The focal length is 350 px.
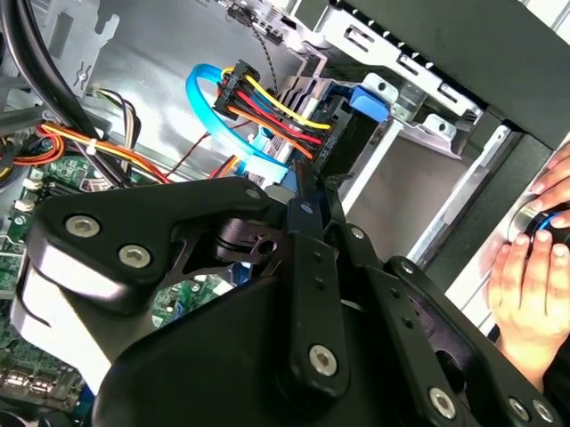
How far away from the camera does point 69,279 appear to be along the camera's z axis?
67 millimetres

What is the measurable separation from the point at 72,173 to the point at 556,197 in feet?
1.472

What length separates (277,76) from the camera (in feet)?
0.959

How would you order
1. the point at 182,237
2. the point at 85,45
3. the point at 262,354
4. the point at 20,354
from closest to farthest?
the point at 262,354
the point at 182,237
the point at 85,45
the point at 20,354

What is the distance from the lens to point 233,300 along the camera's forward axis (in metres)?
0.078

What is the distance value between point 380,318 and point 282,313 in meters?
0.025

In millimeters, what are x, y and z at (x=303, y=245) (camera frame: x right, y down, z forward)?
(5, 9, 95)

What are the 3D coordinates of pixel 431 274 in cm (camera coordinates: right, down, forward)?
(7.3, 3.1, 17.4)

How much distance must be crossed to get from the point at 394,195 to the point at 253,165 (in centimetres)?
13.6

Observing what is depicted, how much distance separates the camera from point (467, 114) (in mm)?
155

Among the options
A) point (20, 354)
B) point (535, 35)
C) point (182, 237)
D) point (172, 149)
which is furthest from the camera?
point (20, 354)

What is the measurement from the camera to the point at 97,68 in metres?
0.277

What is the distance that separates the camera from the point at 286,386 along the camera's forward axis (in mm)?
61

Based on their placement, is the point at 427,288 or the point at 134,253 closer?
the point at 134,253

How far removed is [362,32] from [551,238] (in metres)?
0.336

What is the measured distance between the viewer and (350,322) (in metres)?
0.087

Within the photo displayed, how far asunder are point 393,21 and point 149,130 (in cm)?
22.9

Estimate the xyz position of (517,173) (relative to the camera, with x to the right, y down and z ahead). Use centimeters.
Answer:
(10.7, -1.7, 16.0)

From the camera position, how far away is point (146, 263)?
7.0 cm

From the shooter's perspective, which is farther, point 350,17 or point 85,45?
point 85,45

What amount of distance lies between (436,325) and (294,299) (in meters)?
0.052

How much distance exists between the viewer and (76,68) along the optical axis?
22.3 cm

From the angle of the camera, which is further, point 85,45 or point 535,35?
point 85,45
